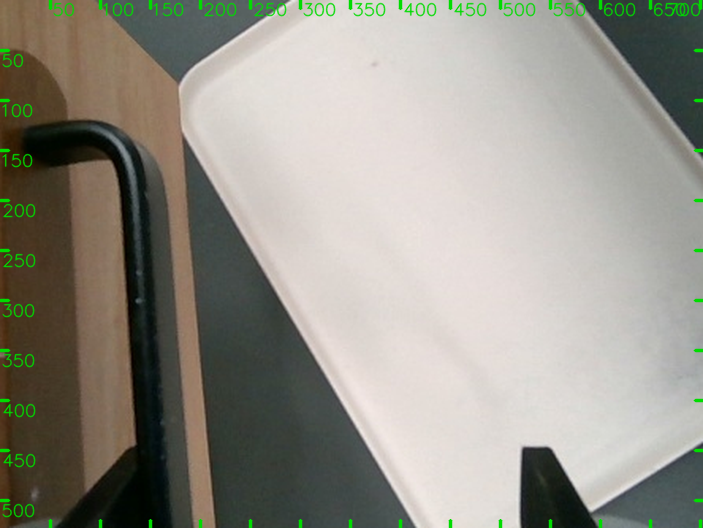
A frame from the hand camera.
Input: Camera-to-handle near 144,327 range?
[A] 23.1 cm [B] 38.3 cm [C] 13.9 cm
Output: C
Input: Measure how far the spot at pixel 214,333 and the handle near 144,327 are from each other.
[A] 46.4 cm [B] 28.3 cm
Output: B
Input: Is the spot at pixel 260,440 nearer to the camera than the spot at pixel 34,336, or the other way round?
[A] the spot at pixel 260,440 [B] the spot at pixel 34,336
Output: B
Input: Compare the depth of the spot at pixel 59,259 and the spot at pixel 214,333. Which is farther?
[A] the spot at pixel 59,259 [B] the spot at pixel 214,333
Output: B
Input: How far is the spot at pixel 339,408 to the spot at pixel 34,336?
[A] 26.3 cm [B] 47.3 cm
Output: A
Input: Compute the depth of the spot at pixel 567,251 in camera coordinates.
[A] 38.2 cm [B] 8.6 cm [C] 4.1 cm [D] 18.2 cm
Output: A
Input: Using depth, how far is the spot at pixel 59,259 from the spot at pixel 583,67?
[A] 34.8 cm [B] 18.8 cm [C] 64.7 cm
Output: A
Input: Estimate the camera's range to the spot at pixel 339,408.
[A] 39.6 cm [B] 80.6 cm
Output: A
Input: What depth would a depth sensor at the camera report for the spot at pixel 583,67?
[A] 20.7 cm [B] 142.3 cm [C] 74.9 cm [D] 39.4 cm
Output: D
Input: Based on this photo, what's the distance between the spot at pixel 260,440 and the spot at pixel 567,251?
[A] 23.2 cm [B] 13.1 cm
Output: A
